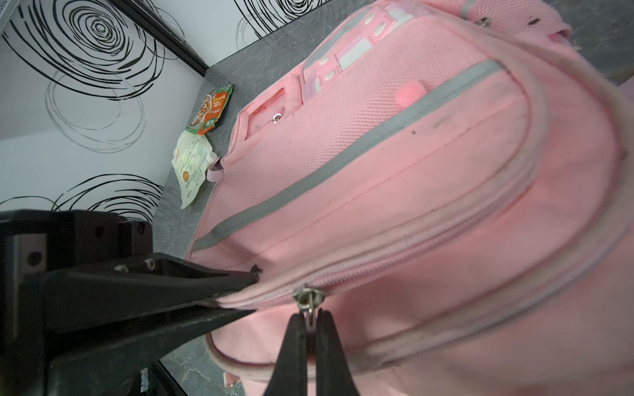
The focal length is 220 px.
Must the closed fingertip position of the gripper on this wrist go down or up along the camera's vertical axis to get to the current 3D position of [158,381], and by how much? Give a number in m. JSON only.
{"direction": "down", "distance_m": 0.250}

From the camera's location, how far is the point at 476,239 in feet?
0.257

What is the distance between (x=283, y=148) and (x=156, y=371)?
48.0 centimetres

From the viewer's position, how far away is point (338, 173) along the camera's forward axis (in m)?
0.119

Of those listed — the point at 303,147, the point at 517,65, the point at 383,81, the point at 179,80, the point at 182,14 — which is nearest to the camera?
the point at 517,65

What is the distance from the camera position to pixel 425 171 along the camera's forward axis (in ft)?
0.297

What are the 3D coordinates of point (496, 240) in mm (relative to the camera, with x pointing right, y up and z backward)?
(63, -14, -75)

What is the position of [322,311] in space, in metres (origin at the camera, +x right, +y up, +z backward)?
(0.005, -0.043, -0.089)

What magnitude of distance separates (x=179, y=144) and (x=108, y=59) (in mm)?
279

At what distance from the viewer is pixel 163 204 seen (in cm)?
60.7

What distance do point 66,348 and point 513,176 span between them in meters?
0.171

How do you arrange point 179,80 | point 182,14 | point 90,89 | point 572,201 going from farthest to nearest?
point 179,80 > point 182,14 > point 90,89 > point 572,201

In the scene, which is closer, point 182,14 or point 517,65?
point 517,65

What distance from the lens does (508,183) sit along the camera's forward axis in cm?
7.0

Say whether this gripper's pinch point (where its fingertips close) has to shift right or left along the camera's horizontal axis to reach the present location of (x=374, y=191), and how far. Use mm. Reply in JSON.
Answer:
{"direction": "right", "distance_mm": 30}

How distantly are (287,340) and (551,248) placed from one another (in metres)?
0.087

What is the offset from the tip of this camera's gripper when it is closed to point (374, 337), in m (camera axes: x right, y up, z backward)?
(0.027, -0.003, 0.005)

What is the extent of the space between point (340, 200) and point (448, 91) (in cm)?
6.7

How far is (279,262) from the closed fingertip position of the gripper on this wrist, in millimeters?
33

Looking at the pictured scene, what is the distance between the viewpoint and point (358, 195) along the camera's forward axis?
4.12 inches

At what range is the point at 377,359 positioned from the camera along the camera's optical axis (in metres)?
0.086

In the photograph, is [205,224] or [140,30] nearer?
[205,224]

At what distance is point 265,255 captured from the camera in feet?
0.411

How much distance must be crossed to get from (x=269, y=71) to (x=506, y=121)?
50.8 cm

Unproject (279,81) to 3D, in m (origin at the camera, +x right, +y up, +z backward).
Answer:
(-0.040, 0.141, -0.291)

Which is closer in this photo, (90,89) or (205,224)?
(205,224)

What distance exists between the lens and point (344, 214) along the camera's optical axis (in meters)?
0.104
